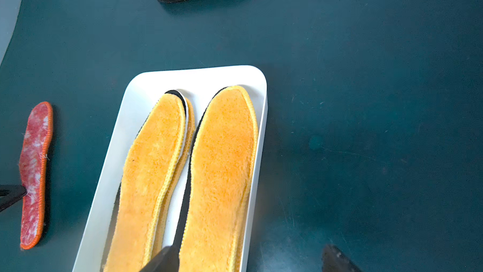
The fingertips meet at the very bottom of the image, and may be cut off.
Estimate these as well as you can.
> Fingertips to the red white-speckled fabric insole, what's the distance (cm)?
Close to 44.9 cm.
